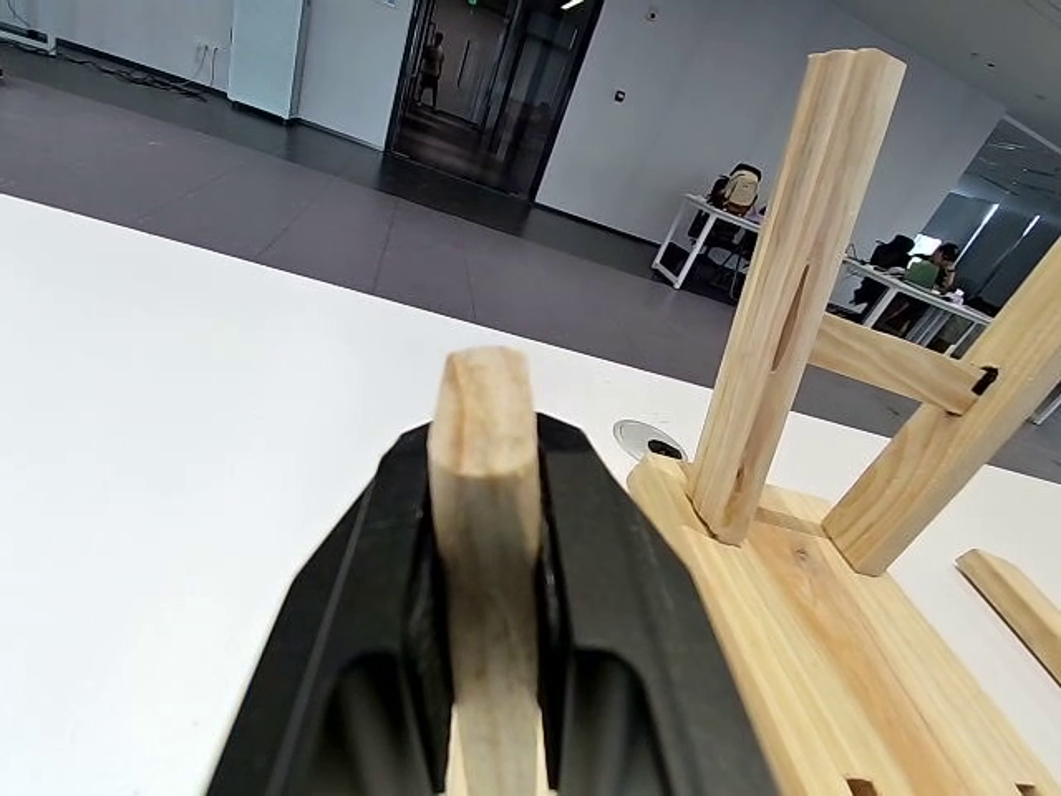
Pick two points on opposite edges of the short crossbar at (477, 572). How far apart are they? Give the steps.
True span ≈ 1.1 cm
Endpoints: (446, 575), (534, 569)
Span in the image = √((534 − 446)² + (575 − 569)²) = 88 px
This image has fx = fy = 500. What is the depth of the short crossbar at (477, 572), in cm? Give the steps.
Distance from the camera = focal length × true span / span in the image = 500 × 1.1 / 88 = 6.2 cm
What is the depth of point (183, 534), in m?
0.197
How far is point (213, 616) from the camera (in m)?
0.175
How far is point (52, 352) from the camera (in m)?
0.255
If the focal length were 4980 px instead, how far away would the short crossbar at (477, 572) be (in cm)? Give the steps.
Distance from the camera = focal length × true span / span in the image = 4980 × 1.1 / 88 = 62.2 cm
